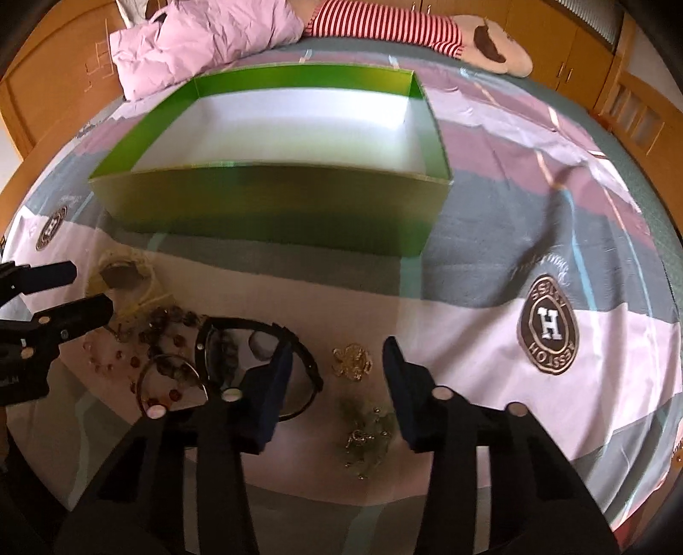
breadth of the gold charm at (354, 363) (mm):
20
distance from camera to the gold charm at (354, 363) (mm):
137
